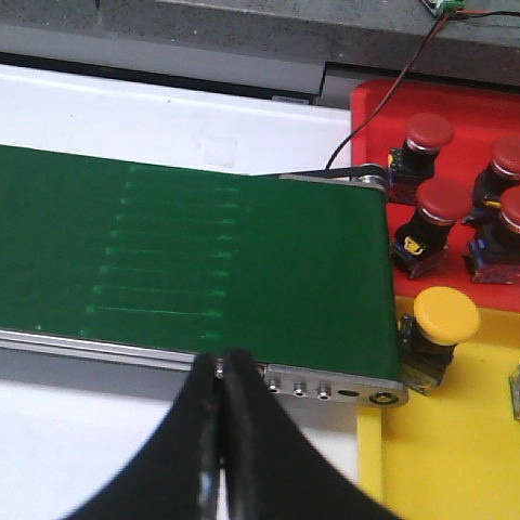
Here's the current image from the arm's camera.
Q1. Hooking the red tray @ (481, 116) and towing it rightward across the picture would take it which way, away from the centre or toward the centre?
A1. Away from the centre.

Q2. Suppose a half-photo thumbnail must include the yellow button @ (445, 313). Which half, right or left, should it show?
A2. Right.

